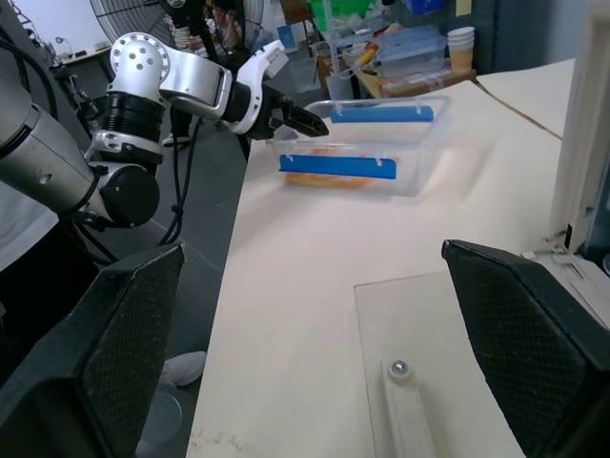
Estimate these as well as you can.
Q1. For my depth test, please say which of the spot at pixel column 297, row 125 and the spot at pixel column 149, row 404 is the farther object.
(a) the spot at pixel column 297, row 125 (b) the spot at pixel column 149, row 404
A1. (a) the spot at pixel column 297, row 125

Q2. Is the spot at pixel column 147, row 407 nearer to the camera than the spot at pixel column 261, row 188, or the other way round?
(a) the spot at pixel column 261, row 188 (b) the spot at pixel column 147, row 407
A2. (b) the spot at pixel column 147, row 407

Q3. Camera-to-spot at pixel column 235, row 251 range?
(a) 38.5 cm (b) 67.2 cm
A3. (a) 38.5 cm

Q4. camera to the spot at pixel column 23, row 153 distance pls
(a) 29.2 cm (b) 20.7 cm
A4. (a) 29.2 cm

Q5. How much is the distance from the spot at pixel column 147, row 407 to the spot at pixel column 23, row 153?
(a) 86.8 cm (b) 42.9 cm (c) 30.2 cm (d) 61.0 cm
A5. (c) 30.2 cm

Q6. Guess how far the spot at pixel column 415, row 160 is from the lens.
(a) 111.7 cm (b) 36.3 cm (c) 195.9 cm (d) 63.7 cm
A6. (b) 36.3 cm

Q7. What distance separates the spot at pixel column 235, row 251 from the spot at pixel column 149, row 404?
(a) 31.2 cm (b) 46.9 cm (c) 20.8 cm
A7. (a) 31.2 cm

